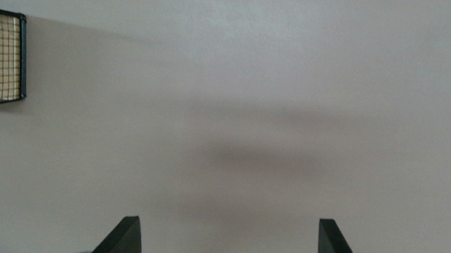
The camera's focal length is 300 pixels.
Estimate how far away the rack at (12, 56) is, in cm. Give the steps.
Real size: about 15.9 cm
Opposite edges: (13, 12), (13, 101)
Size in the image = 101 - 12 = 89 px
Distance from the camera = focal length * real size / size in the image = 300 * 15.9 / 89 = 53.6 cm
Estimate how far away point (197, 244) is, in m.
0.627
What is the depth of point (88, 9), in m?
0.540
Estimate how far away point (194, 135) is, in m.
0.583
